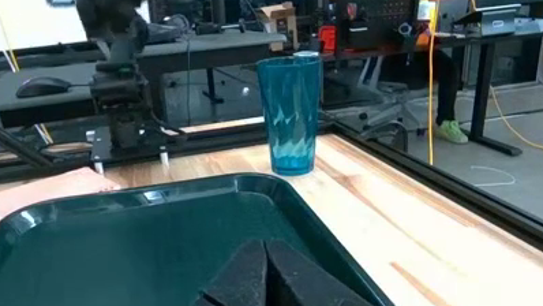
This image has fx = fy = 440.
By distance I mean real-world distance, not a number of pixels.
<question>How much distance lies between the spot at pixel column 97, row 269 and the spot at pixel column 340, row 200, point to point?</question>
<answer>roughly 11.9 inches</answer>
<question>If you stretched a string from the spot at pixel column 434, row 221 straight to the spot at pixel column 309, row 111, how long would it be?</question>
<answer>My estimate is 8.4 inches.</answer>
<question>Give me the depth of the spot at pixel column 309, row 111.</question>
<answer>24.0 inches, roughly.</answer>
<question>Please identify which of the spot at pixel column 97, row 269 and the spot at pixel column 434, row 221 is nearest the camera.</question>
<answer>The spot at pixel column 97, row 269.</answer>
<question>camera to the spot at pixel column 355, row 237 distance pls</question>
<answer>I'd say 18.8 inches.</answer>
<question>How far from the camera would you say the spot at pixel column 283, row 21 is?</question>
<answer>The depth is 108.5 inches.</answer>
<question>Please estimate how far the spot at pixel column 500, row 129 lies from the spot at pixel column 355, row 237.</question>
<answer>About 142.9 inches.</answer>
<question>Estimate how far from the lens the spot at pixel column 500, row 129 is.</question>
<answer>The depth is 144.9 inches.</answer>
